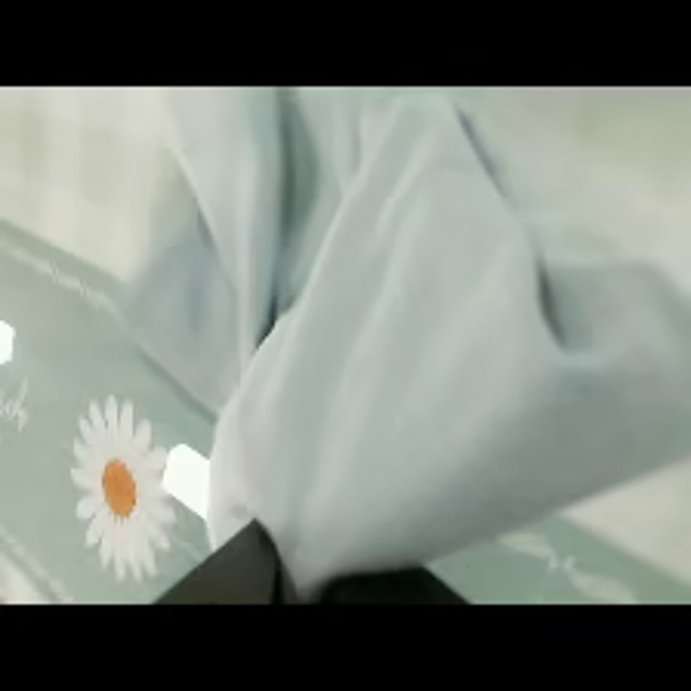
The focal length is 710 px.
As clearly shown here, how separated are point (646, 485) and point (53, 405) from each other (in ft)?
1.289

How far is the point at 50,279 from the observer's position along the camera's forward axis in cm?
46.9

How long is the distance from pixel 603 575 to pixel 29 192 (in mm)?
403

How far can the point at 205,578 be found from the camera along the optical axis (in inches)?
5.54

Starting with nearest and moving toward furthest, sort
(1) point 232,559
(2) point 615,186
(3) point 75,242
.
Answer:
1. (1) point 232,559
2. (2) point 615,186
3. (3) point 75,242

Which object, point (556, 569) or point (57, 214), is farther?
point (57, 214)

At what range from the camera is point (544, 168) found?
0.269 metres

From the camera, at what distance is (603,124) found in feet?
0.819

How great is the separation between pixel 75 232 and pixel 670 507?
1.176 feet

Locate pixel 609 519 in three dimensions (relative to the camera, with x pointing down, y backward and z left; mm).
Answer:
(53, -276, -120)

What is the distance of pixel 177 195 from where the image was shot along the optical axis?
0.376 metres

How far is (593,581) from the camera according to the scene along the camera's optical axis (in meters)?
0.281

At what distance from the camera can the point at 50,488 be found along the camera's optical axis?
21.32 inches

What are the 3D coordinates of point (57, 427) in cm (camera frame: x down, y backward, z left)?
(3.2, -51.7, 17.7)

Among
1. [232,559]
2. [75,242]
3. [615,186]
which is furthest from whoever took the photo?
[75,242]

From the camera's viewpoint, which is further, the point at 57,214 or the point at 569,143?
the point at 57,214

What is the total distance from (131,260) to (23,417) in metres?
0.195

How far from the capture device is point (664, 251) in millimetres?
249

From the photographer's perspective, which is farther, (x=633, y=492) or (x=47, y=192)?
(x=47, y=192)

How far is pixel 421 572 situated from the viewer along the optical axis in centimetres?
14.5

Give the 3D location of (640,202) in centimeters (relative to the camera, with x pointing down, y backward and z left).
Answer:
(-6.4, -24.8, -11.9)

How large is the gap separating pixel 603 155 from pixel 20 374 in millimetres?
421

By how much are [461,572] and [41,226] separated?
0.338 m
